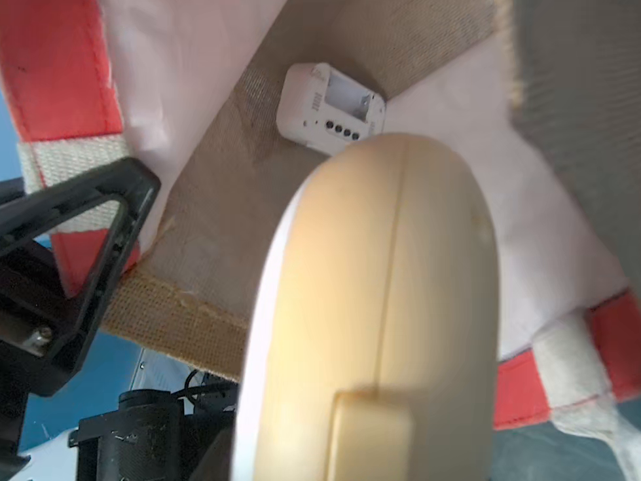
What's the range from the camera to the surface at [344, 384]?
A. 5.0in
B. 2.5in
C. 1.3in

B. 2.5in

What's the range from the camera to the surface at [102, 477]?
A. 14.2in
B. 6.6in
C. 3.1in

A. 14.2in

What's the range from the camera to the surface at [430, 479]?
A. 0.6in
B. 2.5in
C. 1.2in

B. 2.5in

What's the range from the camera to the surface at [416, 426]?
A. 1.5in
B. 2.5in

B. 2.5in

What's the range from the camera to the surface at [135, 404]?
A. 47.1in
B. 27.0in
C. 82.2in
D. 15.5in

D. 15.5in

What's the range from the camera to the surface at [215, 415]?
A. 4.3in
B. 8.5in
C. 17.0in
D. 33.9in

C. 17.0in

